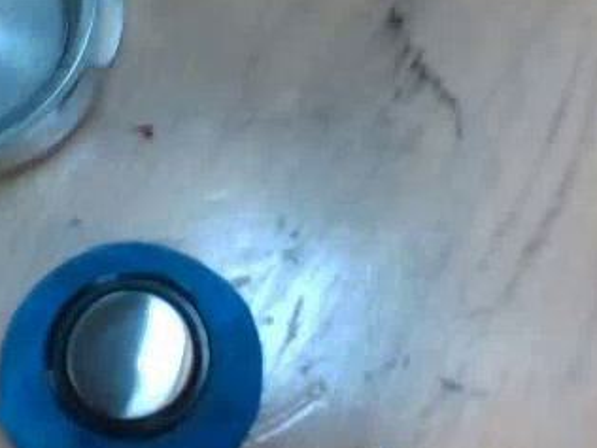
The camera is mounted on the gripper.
Judge whether the spot at (522, 392) lies more than 100 millimeters away from the camera.
Answer: yes
Is the blue tamper near (129, 371) farther from the camera than the wooden table near (501, 84), or is it the other way around? Reply in plain English.
Answer: The wooden table is the farther one.
Range to the spot at (358, 259)? Reply in plain English.
Answer: 236 millimeters or so.
depth of the spot at (189, 424)
Reply in plain English.
Answer: It's 204 millimeters away.
For the log: distance between the spot at (580, 390) and the wooden table near (501, 84)? Reply in plain English.
Answer: The distance is about 65 millimeters.
